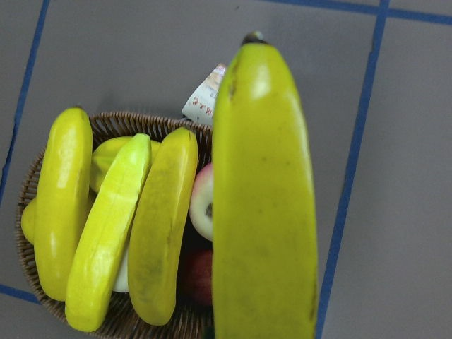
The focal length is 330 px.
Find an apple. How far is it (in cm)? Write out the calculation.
Pixel: (200, 211)
Opposite edges: (200, 234), (201, 169)
Size in pixels = √((201 − 200)² + (234 − 169)²) = 65 px
Physical size ≈ 5.8 cm
Depth = focal length × physical size / size in pixels = 330 × 5.8 / 65 = 29.4 cm
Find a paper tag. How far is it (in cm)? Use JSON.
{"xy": [198, 109], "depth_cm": 36.6}
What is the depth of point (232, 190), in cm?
10.9
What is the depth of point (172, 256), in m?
0.265
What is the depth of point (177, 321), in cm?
31.9
